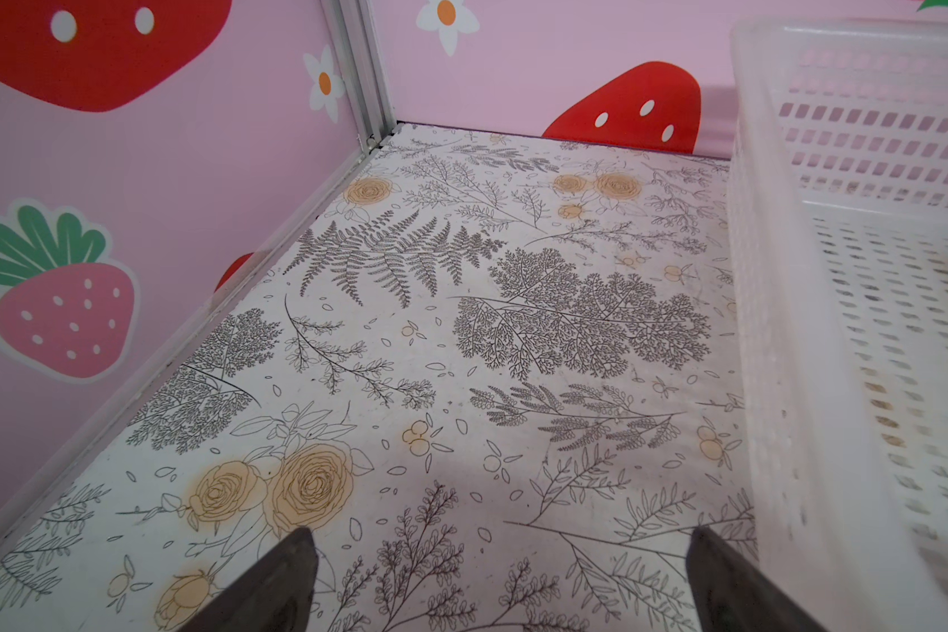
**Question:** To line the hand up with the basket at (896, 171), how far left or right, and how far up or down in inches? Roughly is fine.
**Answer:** The move is 11in right and 3in up.

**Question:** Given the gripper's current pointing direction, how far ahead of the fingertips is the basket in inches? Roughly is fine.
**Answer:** 9in more.

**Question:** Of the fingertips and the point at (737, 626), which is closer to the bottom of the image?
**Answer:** The point at (737, 626) is closer to the bottom edge than the fingertips.

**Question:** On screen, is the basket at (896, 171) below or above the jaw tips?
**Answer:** In the picture, the basket at (896, 171) is above the jaw tips.

